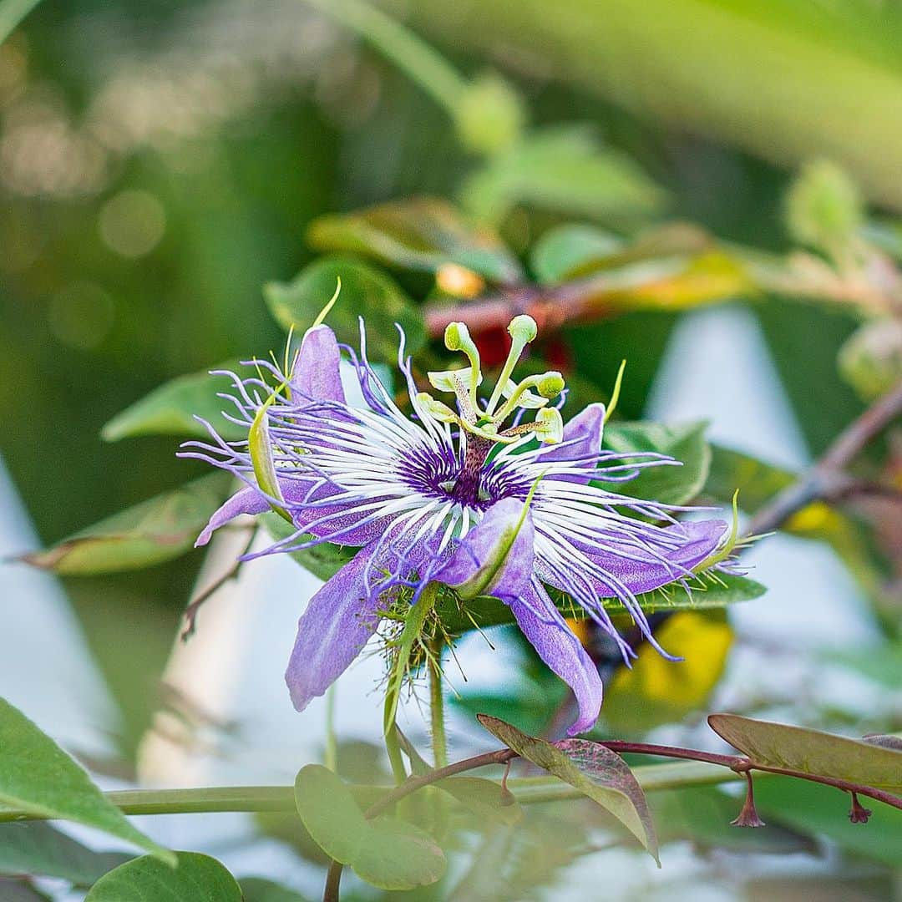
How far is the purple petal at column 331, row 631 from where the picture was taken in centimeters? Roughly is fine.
17 cm

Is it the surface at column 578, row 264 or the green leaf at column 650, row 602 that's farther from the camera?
the surface at column 578, row 264

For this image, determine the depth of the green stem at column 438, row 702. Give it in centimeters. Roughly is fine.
18 cm

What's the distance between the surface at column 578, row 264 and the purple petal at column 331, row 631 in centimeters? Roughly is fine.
12 cm

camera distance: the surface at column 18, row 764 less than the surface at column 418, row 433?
yes

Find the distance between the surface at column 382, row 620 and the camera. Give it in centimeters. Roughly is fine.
18 cm

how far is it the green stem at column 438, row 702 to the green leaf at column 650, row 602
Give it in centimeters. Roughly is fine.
3 cm

